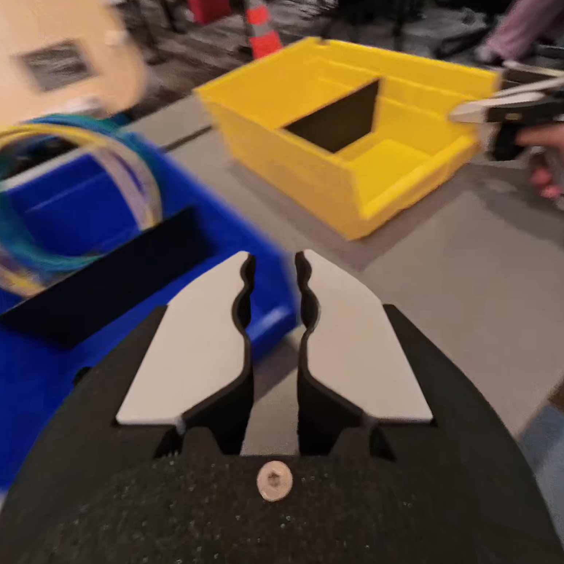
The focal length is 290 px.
Operator: Could you estimate how far the black divider at x=339, y=120 is from the camera (inches)?
Robot: Roughly 15.3 inches
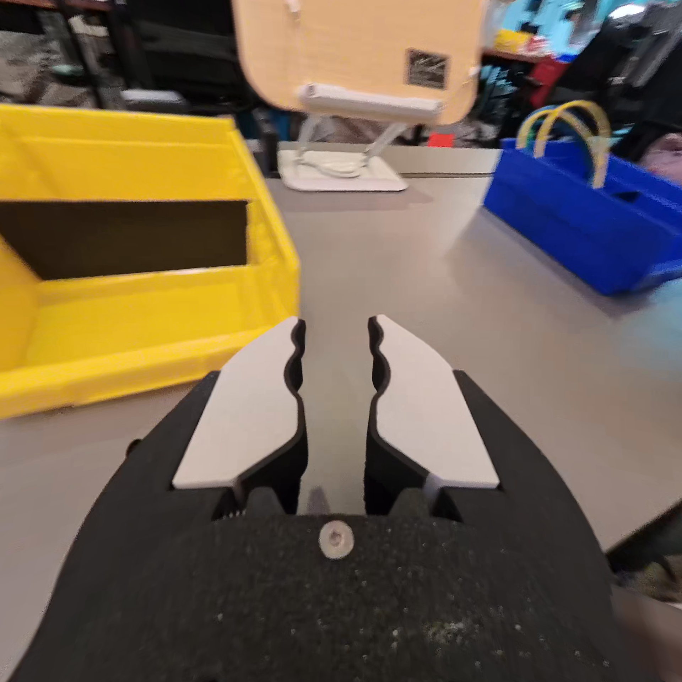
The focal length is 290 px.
Operator: Could you estimate how far the yellow bin at x=129, y=332 is from the camera (inches)?
Robot: Roughly 9.7 inches
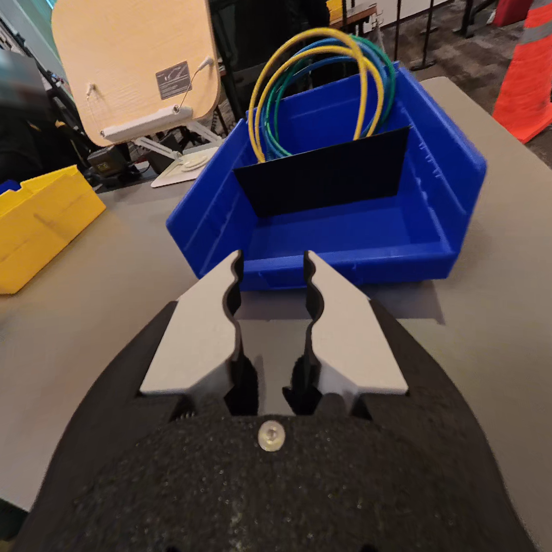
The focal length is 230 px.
Operator: Could you estimate how far the blue bin at x=448, y=191 is from the camera (inches)?
Robot: Roughly 6.1 inches
